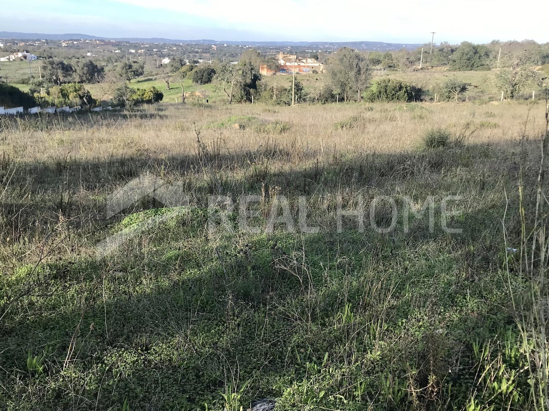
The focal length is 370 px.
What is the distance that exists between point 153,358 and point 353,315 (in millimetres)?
1292

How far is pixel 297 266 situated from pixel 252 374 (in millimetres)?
1124

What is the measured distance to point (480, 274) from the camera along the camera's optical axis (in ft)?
9.67

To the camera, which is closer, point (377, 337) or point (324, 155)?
point (377, 337)

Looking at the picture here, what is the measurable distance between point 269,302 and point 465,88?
36386 mm

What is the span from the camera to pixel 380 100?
28.7m

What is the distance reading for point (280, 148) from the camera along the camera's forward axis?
7.60 m

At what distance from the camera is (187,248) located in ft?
11.3

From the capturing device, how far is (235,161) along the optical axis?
6511mm

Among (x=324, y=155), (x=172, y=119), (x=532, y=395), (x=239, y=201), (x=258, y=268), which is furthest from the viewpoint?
(x=172, y=119)

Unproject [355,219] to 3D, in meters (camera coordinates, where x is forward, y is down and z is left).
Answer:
(4.15, 0.16, -0.90)

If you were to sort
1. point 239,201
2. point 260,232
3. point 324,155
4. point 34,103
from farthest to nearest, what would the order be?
1. point 34,103
2. point 324,155
3. point 239,201
4. point 260,232

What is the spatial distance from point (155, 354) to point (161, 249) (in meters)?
1.36

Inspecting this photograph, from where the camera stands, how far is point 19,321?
95.9 inches

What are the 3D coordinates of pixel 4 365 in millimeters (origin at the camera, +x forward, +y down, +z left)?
(2074, 894, 1505)

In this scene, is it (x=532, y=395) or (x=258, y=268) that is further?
(x=258, y=268)

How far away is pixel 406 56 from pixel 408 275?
7555 cm

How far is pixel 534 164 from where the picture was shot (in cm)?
553

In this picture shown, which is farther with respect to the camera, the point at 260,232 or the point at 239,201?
the point at 239,201

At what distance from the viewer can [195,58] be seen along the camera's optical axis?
8125cm

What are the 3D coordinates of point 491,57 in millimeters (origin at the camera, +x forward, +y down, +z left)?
(31240, -12369, -18155)

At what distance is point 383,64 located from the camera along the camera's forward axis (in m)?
62.3

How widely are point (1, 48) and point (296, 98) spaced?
2644 inches
